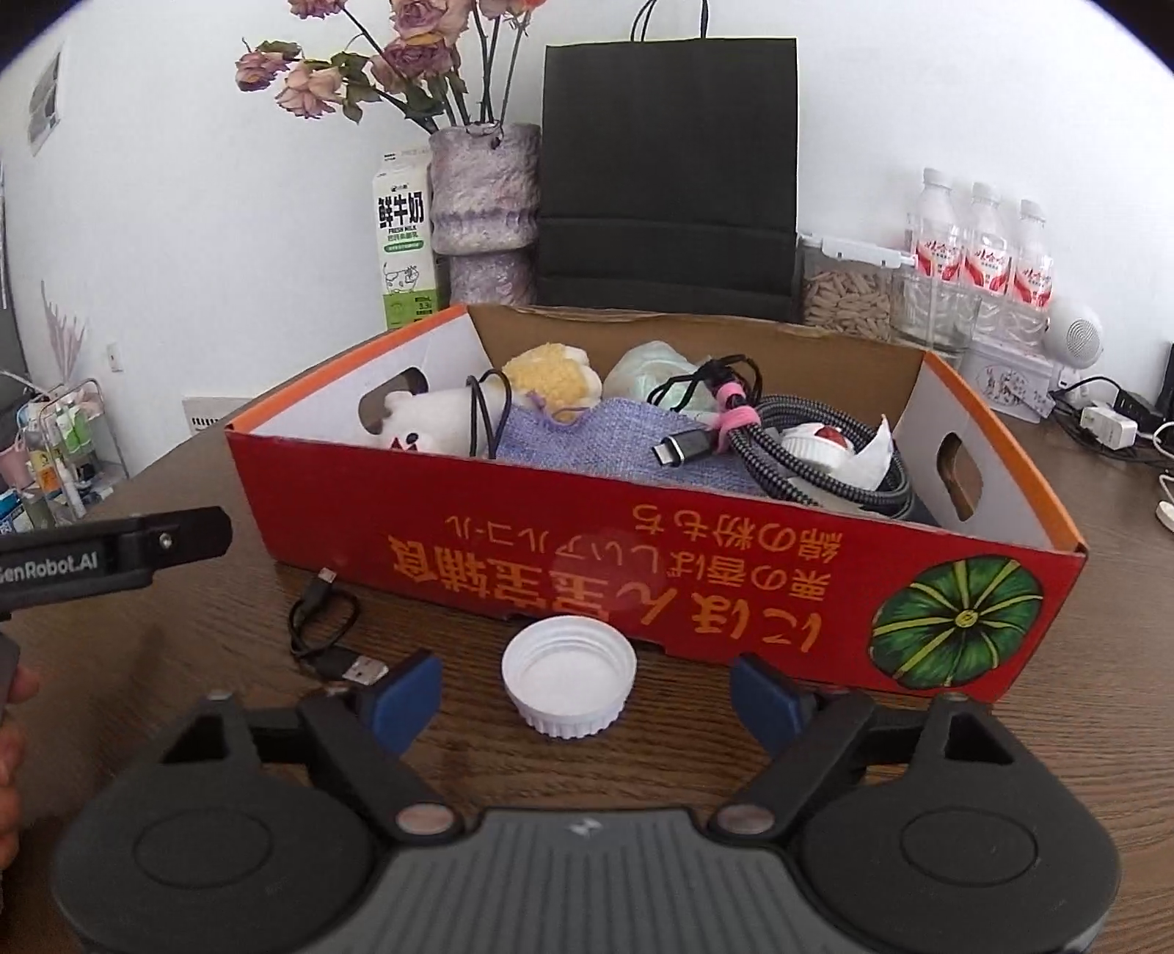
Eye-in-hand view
**Question:** need width of the white cap
(1) 4.1 cm
(2) 7.0 cm
(3) 2.4 cm
(4) 1.4 cm
**Answer:** 1

**Question:** Give me the direct distance from the white cap @ (569,676) to the box @ (588,558).
(1) 7.6 cm
(2) 10.8 cm
(3) 5.3 cm
(4) 3.8 cm
**Answer:** 4

